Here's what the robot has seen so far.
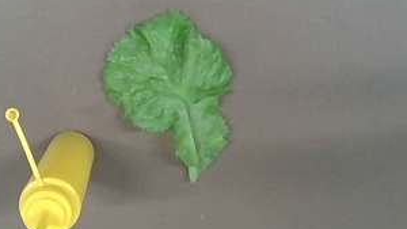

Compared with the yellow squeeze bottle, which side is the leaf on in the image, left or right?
Right.

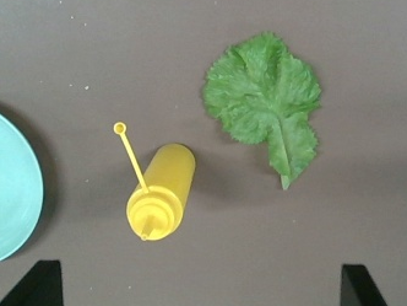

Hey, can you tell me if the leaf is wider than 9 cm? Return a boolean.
True

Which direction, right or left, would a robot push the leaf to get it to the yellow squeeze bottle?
Left.

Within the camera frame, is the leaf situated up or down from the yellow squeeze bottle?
Up.

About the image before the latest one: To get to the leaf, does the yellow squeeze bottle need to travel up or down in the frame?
Up.

